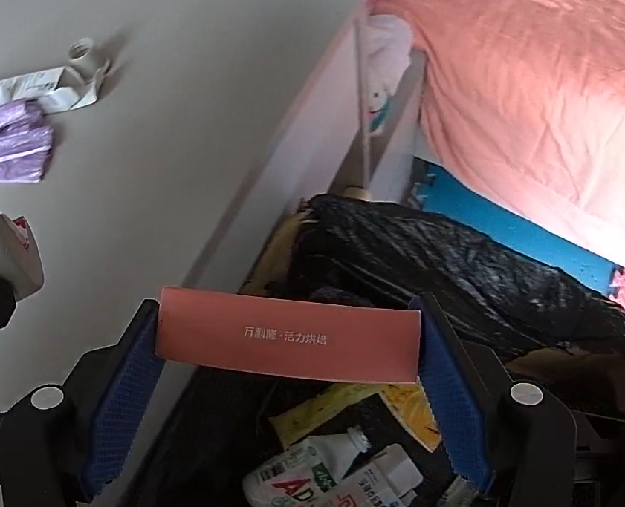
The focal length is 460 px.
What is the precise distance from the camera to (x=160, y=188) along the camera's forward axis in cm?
26.8

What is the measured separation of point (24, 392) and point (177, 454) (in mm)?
130

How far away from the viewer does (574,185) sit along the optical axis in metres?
0.77

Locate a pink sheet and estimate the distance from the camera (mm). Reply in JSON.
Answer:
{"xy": [623, 49], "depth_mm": 616}

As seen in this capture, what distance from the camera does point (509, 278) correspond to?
1.075ft

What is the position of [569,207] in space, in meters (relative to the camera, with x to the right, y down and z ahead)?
(0.527, -0.078, 0.826)

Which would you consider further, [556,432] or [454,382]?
[454,382]

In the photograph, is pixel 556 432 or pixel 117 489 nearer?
pixel 556 432

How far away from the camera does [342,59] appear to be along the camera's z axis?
0.34 m

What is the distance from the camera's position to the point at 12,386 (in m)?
0.23

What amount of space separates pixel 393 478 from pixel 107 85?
1.491ft

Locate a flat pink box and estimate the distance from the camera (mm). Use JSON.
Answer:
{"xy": [288, 338], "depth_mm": 107}

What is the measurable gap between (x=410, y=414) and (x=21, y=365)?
37.0 cm

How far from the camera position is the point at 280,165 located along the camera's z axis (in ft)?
1.00

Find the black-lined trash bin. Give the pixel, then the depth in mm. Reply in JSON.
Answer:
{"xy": [511, 279], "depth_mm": 327}

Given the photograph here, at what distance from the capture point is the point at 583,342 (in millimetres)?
331

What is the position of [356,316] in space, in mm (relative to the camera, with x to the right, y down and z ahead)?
(10, 15, 107)

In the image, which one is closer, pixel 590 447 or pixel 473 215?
pixel 590 447

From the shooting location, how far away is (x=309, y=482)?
17.10 inches

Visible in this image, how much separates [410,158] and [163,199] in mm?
783
